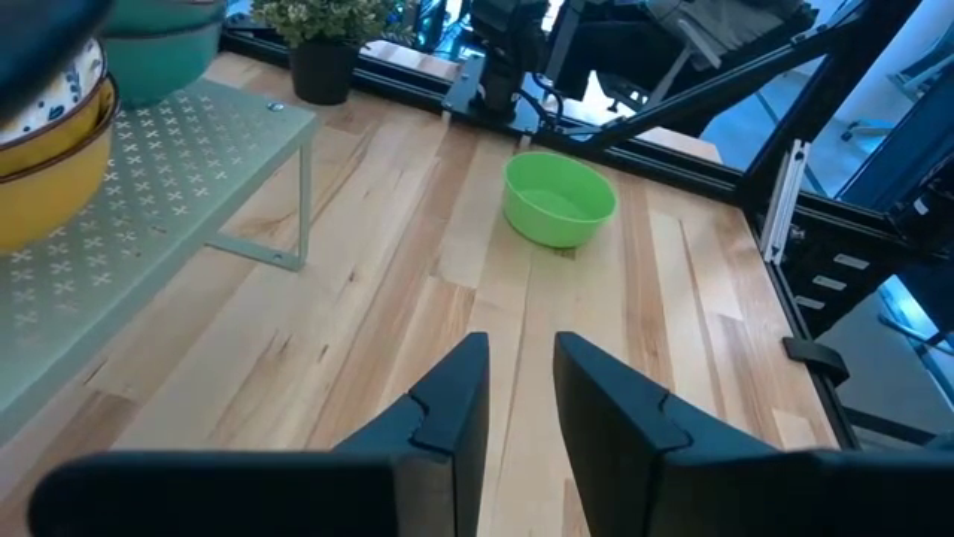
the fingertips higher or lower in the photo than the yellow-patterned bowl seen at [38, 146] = lower
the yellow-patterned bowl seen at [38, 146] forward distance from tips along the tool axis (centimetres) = 4.7
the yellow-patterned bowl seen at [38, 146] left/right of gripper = left
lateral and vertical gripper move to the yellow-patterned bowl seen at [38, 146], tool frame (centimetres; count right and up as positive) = [-14.0, 4.2]
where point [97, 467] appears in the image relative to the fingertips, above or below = below
